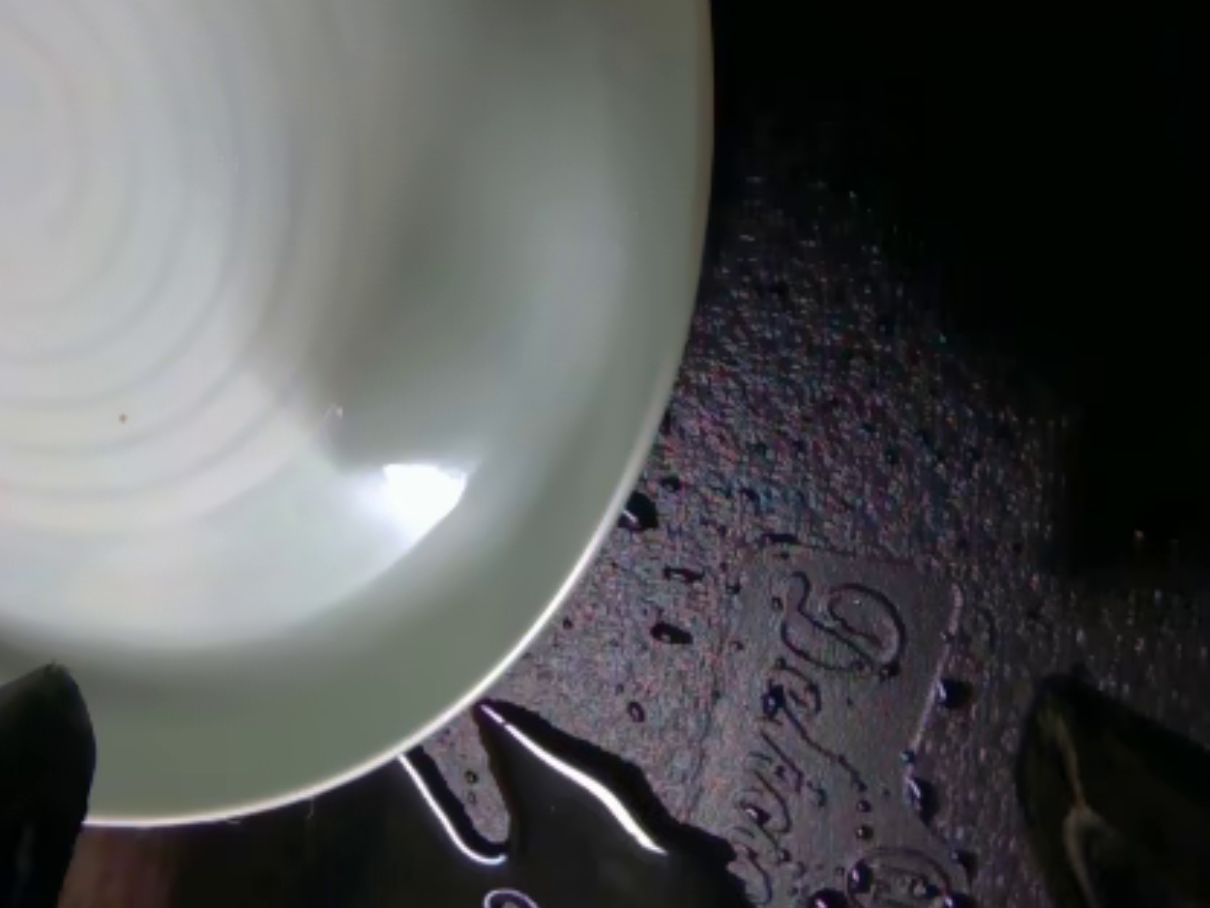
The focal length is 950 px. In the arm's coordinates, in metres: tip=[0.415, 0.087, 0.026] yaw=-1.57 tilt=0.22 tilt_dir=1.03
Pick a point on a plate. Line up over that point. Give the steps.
Plate: at (166, 201)
Going straight down, the gripper lands at: (592, 590)
Offset right in the picture ≈ -0.056 m
Offset up in the picture ≈ 0.051 m
Picture right, in the arm's axes = (cos(yaw), sin(yaw)) = (cos(-1.57), sin(-1.57)) = (0.001, -1.000)
Picture up, in the arm's axes = (-sin(yaw), cos(yaw)) = (1.000, 0.001)
Move = offset right × picture right + offset up × picture up = -0.056 × (0.001, -1.000) + 0.051 × (1.000, 0.001) = (0.051, 0.056) m
New position = tip + move = (0.415, 0.087) + (0.051, 0.056) = (0.466, 0.143) m
Length of the move = √(0.051² + 0.056²) = 0.076 m
Lined up before moving (within 0.02 m)? 0.076 ≥ 0.02, so no
